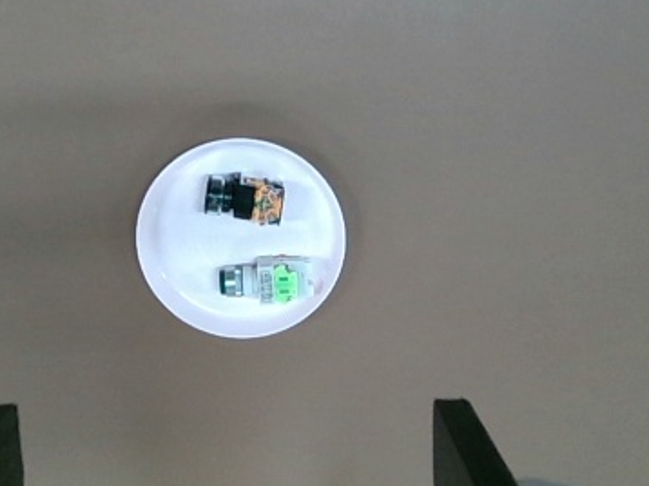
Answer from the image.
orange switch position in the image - (242,200)
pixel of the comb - comb not found
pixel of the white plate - (178,267)
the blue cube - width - no blue cube in view
